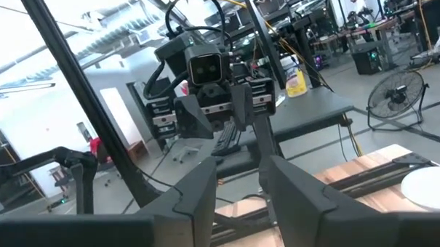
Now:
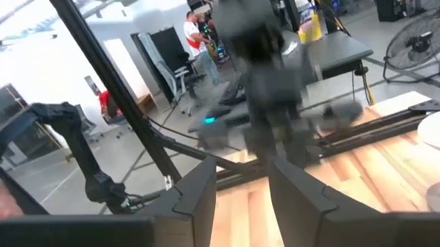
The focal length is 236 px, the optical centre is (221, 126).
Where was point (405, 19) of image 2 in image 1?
[381, 73]
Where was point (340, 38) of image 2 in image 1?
[323, 93]
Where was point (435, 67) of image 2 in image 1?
[414, 117]
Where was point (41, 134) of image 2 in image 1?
[23, 182]
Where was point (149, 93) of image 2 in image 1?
[141, 139]
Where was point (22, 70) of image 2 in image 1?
[15, 116]
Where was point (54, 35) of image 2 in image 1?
[53, 84]
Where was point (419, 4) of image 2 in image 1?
[391, 60]
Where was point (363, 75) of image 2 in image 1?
[348, 126]
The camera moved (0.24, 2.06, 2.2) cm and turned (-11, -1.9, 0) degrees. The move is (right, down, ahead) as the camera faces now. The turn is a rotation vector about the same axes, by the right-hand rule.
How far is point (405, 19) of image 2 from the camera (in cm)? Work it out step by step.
Match in image 1: (381, 73)
Lens distortion: small
Without the rotation = (381, 73) rotated by (11, 1.9, 0) degrees = (404, 21)
Disparity in y = 21 - 19 = 2 px, too small to triangulate
Depth by eye ≈ 393.7 cm
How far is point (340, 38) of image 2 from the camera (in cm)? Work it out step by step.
Match in image 1: (323, 93)
Lens distortion: small
Without the rotation = (323, 93) rotated by (11, 1.9, 0) degrees = (338, 44)
Disparity in y = 44 - 38 = 6 px, too small to triangulate
Depth by eye ≈ 104.3 cm
